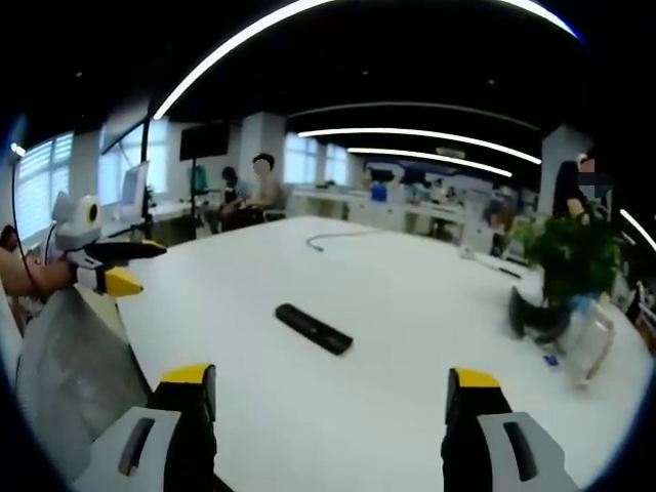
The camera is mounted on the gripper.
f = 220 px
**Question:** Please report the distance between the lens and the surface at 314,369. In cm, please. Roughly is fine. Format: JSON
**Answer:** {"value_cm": 27}

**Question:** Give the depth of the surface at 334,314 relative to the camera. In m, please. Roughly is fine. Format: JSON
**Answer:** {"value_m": 0.40}

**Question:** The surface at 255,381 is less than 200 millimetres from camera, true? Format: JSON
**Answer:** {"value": false}

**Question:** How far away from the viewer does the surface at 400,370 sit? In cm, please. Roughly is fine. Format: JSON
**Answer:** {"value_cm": 27}

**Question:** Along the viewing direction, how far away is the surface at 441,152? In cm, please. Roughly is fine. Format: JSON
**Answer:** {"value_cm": 469}

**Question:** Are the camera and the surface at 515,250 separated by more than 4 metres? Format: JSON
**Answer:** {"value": false}

